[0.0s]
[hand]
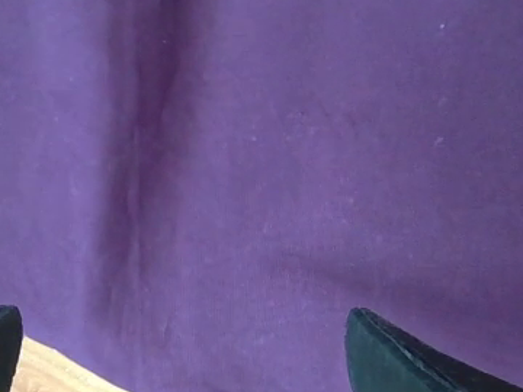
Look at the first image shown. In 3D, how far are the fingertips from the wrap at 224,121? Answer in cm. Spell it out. Fourteen centimetres.
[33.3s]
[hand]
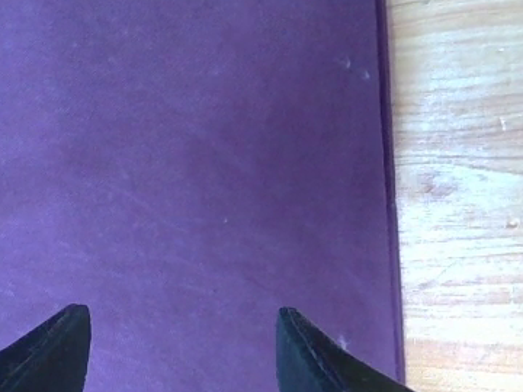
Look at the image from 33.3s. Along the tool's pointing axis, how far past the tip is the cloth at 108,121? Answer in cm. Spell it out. Seven centimetres.
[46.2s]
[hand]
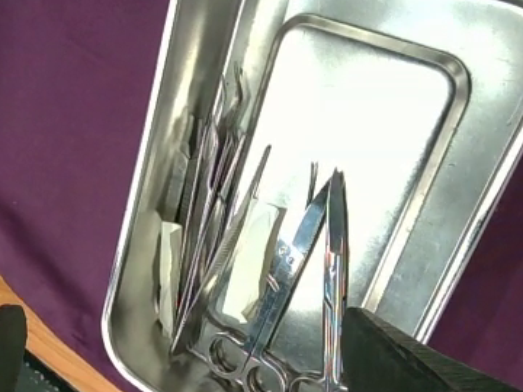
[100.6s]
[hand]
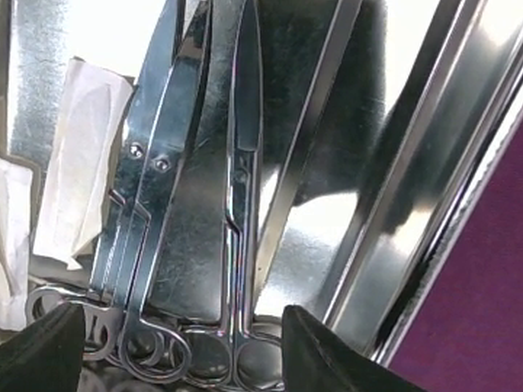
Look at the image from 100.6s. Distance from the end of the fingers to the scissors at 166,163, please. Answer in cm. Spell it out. Five centimetres.
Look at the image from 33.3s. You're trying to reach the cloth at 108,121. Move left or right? Left.
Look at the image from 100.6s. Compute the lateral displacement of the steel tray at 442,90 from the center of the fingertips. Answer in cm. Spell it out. Seven centimetres to the right.
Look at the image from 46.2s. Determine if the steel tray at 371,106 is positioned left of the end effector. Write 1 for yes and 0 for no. 0
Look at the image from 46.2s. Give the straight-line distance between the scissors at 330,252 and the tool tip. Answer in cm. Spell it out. Fifteen centimetres.
